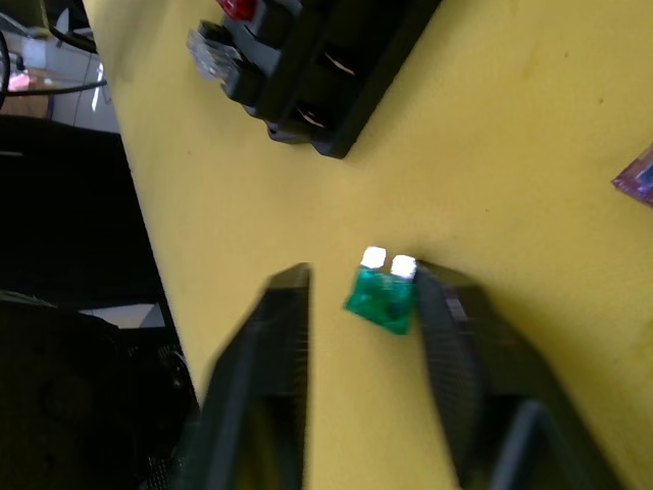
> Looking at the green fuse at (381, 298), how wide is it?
15 millimeters
